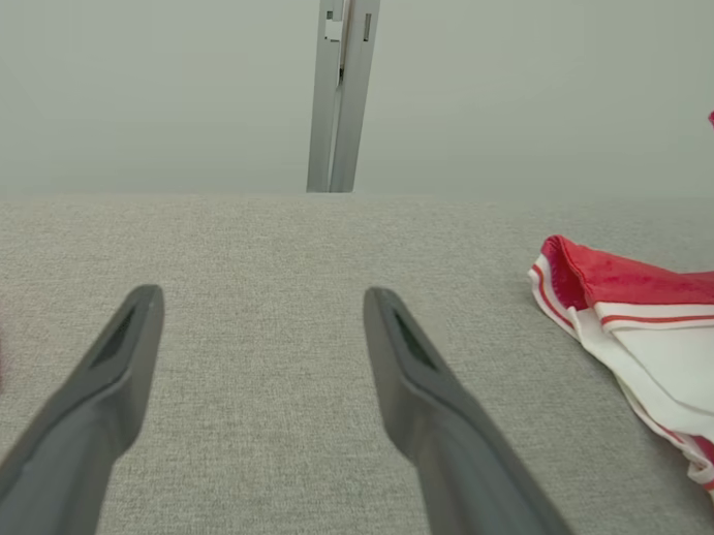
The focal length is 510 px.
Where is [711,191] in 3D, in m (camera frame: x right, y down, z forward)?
(0.601, -0.131, 0.998)

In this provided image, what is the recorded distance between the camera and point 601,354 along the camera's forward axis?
12.50 inches

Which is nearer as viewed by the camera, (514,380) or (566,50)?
(514,380)

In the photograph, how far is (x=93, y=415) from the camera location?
67mm

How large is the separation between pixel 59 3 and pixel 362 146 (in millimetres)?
476

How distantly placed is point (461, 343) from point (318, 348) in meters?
0.084

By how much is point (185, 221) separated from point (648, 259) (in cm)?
36.6

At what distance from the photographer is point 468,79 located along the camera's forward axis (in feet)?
2.596

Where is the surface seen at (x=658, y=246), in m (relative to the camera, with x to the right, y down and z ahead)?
(0.242, -0.017, 0.466)

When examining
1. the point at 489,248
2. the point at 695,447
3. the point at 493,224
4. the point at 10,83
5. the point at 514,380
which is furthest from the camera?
the point at 10,83

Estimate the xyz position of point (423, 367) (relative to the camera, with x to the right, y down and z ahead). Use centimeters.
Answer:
(1.1, 1.7, 9.1)

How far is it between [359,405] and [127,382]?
0.647 feet

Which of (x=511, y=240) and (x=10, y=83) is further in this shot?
(x=10, y=83)

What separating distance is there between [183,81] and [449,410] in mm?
725

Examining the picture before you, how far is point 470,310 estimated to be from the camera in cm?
34.0

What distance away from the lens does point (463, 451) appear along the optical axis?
77mm

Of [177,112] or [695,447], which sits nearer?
[695,447]

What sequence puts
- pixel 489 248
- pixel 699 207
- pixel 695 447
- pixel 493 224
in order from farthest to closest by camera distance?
pixel 699 207, pixel 493 224, pixel 489 248, pixel 695 447

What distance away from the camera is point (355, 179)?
2.734 feet

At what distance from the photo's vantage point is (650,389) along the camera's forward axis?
0.297 meters

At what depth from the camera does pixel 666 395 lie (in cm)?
29.5

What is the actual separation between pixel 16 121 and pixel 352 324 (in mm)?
657

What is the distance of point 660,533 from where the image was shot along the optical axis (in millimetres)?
236
